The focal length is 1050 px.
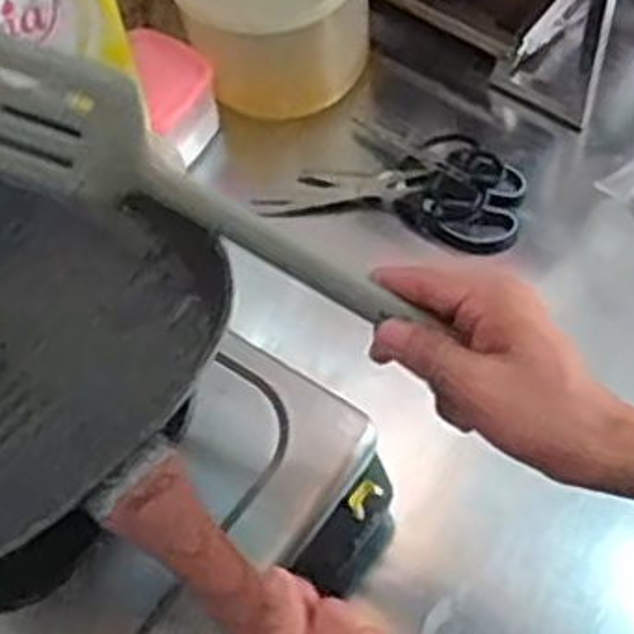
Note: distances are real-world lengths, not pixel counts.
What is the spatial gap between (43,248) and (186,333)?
117mm

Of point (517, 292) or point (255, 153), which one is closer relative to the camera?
point (517, 292)

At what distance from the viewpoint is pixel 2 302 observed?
0.62 metres

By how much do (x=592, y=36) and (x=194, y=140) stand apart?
1.103 feet

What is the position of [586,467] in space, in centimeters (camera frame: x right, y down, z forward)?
(12.4, 6.9, 47.6)

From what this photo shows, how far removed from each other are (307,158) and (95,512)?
0.53 m

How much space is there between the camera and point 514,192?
0.87 meters

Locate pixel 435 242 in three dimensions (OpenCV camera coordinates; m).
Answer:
(0.100, -0.062, 0.887)

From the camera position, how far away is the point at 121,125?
547 mm

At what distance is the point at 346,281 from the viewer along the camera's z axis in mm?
530

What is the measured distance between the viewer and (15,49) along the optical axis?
0.53 meters

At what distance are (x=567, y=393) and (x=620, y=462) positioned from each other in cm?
3.9

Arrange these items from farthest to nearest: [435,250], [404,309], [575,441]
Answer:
[435,250] > [404,309] > [575,441]

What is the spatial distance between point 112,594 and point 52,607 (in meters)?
0.04

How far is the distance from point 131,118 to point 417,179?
1.229 ft

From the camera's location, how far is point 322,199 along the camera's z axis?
0.90 m

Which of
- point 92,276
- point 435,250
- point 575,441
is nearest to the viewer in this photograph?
point 575,441

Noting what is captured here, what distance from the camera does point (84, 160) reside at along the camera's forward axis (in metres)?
0.56

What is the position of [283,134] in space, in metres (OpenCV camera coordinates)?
(-0.030, -0.166, 0.977)

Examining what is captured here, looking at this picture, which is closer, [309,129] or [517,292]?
[517,292]

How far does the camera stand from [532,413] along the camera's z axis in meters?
0.47

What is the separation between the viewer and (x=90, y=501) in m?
0.51

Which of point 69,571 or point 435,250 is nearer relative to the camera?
point 69,571
